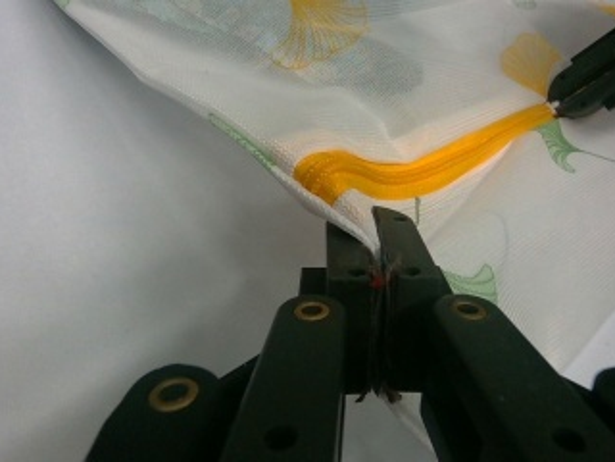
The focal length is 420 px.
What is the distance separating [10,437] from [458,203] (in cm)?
17.6

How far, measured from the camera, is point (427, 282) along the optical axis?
3.10 inches

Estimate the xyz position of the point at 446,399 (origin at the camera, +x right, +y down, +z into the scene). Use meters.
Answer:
(0.023, 0.027, 0.067)

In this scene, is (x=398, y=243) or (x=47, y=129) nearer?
(x=398, y=243)

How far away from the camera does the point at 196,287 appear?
0.14 meters

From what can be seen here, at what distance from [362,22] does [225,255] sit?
143mm

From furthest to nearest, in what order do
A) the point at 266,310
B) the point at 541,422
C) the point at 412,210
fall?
the point at 412,210 > the point at 266,310 > the point at 541,422

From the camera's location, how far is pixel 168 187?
0.486ft

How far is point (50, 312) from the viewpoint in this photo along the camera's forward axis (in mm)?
123

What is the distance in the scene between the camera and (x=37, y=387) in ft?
0.38

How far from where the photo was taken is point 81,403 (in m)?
0.12

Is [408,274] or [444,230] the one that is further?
[444,230]

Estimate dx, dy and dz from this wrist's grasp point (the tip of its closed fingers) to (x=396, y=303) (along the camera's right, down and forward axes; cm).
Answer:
(0.2, 1.2, -3.3)

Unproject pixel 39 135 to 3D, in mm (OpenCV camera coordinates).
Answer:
(-92, -33, 147)

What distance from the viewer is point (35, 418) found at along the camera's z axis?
11.1 cm

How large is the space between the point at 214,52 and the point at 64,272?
0.10 metres

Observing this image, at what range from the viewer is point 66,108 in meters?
0.15

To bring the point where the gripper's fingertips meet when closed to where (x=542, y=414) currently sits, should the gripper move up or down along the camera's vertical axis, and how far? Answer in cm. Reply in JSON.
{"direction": "down", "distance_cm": 2.0}

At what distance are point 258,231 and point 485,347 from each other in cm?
9.8

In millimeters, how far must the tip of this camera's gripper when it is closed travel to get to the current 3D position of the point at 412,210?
71

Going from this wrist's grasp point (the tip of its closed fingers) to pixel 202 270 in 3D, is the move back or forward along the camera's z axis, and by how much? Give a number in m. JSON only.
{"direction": "forward", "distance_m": 0.027}

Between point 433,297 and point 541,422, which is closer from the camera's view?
point 541,422

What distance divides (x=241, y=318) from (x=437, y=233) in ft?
0.30

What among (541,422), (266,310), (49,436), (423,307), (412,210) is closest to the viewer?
(541,422)

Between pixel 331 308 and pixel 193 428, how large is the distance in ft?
0.10

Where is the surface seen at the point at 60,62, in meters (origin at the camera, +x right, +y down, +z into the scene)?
(-0.094, -0.064, 0.163)

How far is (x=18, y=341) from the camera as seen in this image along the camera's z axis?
11.8cm
